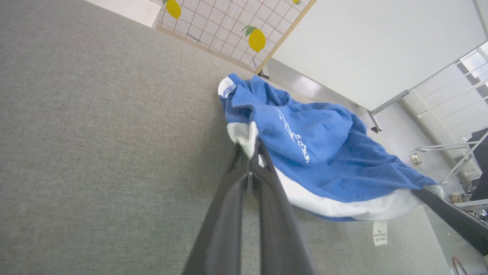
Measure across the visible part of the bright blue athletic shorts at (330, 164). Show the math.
Real span ~ 25.5 cm
Edges: (224, 77), (394, 218)
Apparent span = sqrt((394 - 224)**2 + (218 - 77)**2) = 221 px
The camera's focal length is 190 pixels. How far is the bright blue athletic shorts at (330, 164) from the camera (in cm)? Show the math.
Depth = focal length * real span / apparent span = 190 * 25.5 / 221 = 21.9 cm
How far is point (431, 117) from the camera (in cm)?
245.1
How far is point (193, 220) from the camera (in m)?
0.153
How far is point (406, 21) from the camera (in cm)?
92.0
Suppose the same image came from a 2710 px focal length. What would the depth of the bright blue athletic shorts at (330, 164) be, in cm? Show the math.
Depth = focal length * real span / apparent span = 2710 * 25.5 / 221 = 312.7 cm
